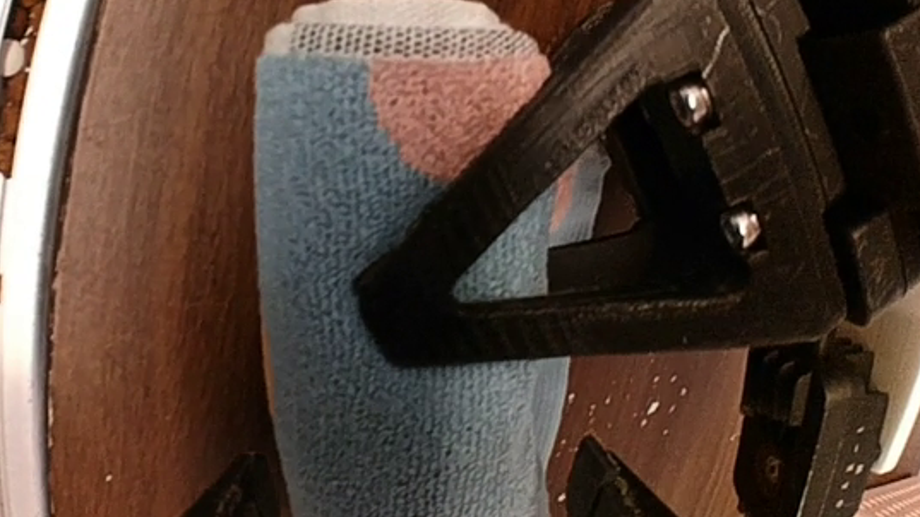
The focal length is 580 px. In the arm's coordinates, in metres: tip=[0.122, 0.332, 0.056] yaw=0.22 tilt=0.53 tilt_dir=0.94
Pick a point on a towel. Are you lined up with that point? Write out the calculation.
Towel: at (413, 468)
Spot straight below the gripper: (424, 484)
Gap right in the image ≈ -0.001 m
Gap up in the image ≈ 0.003 m
Image right, in the arm's axes = (cos(yaw), sin(yaw)) = (cos(0.22), sin(0.22)) = (0.976, 0.218)
Image up, in the arm's axes = (-sin(yaw), cos(yaw)) = (-0.218, 0.976)
Move = gap right × image right + gap up × image up = -0.001 × (0.976, 0.218) + 0.003 × (-0.218, 0.976) = (-0.002, 0.003) m
Target = tip + move = (0.122, 0.332) + (-0.002, 0.003) = (0.120, 0.335) m
Distance to move = √((-0.002)² + 0.003²) = 0.004 m
Lined up (within 0.02 m)? 0.004 < 0.02, so yes
